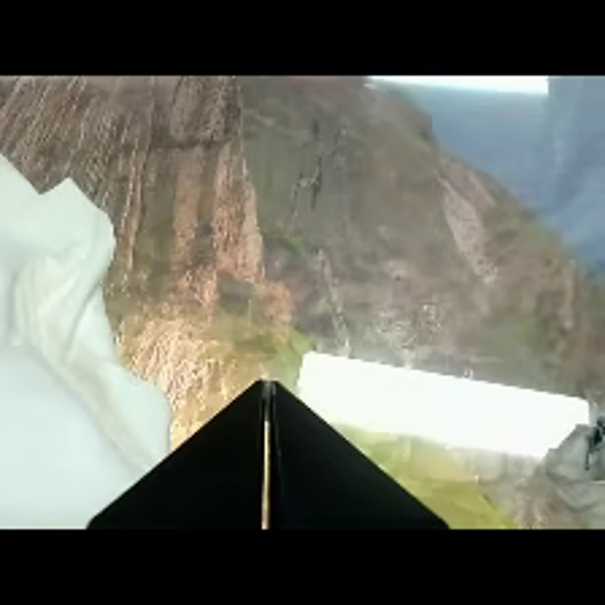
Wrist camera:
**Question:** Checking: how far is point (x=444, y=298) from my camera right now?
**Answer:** roughly 55.0 centimeters

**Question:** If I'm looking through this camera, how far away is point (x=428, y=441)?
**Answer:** roughly 49.1 centimeters

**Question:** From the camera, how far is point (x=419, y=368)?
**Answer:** roughly 52.2 centimeters

